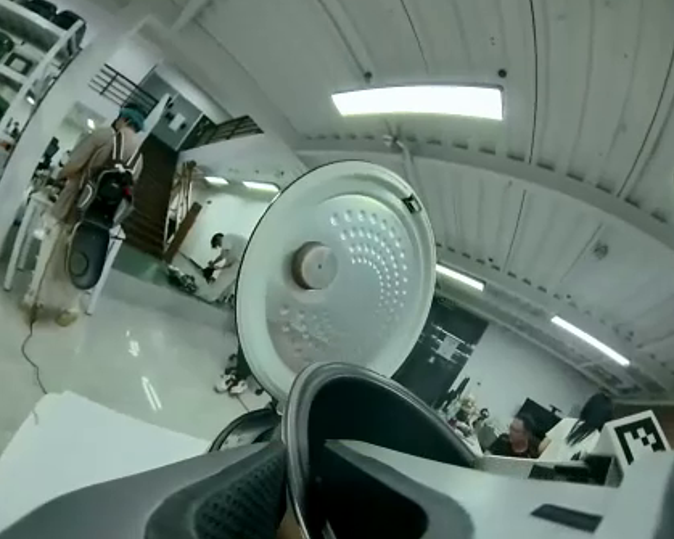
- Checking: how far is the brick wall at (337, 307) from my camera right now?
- I don't see a brick wall.
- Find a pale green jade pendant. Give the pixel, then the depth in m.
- I don't see a pale green jade pendant.
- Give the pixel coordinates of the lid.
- (335, 283)
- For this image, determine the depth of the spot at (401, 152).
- 2.30 m
